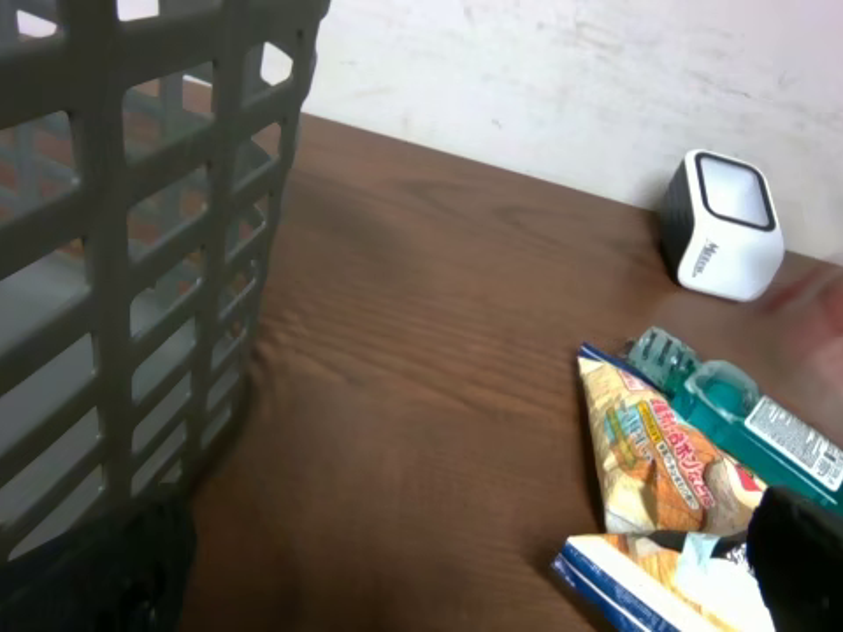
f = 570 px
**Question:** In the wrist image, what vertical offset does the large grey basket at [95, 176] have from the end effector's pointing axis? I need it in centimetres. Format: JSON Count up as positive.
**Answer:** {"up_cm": 5.2}

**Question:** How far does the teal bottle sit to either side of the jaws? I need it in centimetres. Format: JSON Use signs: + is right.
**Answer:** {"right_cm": 18.1}

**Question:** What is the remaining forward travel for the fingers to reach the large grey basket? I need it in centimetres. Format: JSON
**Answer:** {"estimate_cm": 2.5}

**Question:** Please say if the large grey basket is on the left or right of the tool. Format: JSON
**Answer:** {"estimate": "left"}

